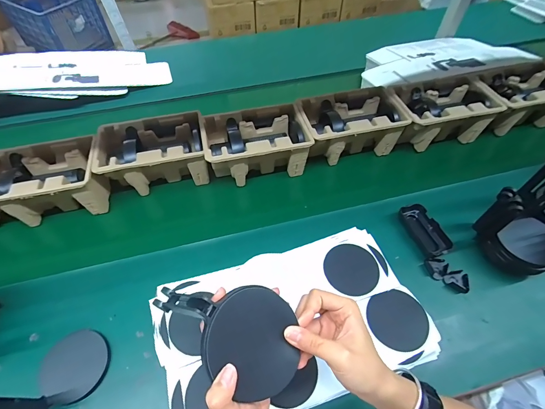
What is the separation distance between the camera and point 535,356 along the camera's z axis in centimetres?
46.6

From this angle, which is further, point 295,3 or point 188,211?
point 295,3

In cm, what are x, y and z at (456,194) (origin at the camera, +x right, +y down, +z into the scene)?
(42.3, -2.2, 67.8)

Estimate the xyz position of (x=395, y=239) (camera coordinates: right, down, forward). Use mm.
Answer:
(244, 70, 585)

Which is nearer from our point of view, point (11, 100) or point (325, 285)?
point (325, 285)

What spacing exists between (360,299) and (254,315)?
279 mm

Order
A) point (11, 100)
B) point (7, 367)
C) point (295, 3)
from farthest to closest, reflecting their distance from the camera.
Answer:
point (295, 3)
point (11, 100)
point (7, 367)

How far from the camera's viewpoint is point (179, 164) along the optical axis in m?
0.624

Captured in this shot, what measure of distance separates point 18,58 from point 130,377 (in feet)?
3.498

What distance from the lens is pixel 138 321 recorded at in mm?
483

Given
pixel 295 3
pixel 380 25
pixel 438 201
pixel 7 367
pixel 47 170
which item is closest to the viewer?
pixel 7 367

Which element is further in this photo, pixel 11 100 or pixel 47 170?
pixel 11 100

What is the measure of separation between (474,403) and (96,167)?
94.7cm

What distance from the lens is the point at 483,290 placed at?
518 millimetres

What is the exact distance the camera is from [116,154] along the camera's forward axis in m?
0.596

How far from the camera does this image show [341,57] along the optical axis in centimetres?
117.3

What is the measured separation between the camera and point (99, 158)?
0.579m

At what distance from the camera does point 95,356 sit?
450 millimetres

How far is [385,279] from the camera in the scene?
0.506 m

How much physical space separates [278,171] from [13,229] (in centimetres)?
59.3

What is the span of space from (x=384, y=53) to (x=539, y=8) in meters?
0.926

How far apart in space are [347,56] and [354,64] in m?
0.042

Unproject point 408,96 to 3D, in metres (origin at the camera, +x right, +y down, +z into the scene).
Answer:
(0.328, -0.262, 0.710)
